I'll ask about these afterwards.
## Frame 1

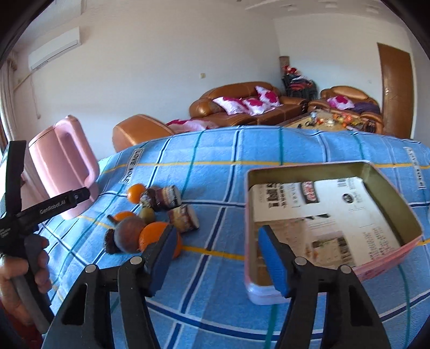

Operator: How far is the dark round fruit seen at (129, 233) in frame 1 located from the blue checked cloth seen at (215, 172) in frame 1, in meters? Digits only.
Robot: 0.171
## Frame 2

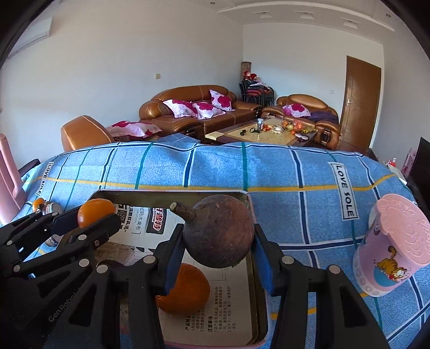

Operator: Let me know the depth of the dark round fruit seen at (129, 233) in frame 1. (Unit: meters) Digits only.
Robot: 0.168
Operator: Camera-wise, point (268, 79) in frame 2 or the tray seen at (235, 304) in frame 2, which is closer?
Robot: tray seen at (235, 304) in frame 2
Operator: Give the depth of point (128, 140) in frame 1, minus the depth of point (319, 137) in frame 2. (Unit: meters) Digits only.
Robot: -1.422
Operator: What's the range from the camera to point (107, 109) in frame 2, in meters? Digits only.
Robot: 1.764
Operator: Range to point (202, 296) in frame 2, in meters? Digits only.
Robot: 0.104
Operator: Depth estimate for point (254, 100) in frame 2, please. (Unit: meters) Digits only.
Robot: 3.373
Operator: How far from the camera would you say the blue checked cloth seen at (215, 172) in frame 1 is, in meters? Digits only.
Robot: 0.284
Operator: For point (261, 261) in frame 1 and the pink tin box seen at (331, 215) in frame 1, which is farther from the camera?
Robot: pink tin box seen at (331, 215) in frame 1
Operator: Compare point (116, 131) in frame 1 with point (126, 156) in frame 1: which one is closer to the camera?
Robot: point (126, 156) in frame 1
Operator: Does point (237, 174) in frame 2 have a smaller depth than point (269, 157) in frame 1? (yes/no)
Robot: yes
